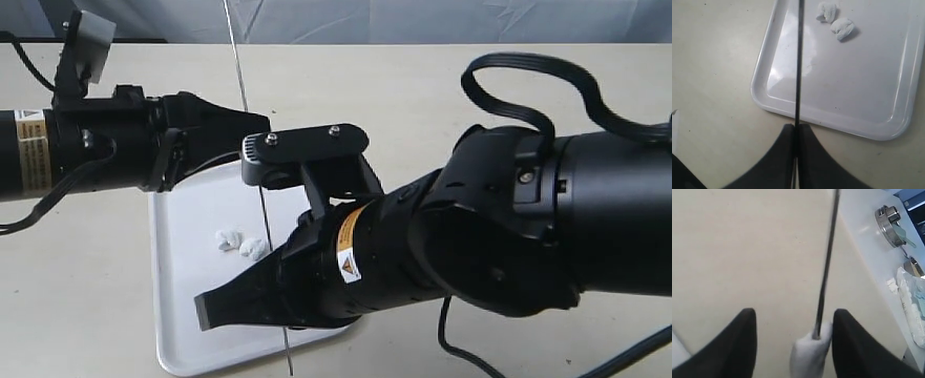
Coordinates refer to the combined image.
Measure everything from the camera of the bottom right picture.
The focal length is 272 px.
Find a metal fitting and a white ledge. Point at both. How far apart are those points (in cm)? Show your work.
Metal fitting: at (889, 224), depth ~ 117.8 cm
White ledge: at (866, 206), depth ~ 119.5 cm
Difference in the image plane ~ 12.4 cm
Depth difference = 119.5 - 117.8 = 1.7 cm
Distance = sqrt(difference in the image plane**2 + depth difference**2) = sqrt(12.4**2 + 1.7**2) = 12.5 cm
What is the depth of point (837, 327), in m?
0.107
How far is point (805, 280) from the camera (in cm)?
53.7
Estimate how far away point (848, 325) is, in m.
0.100
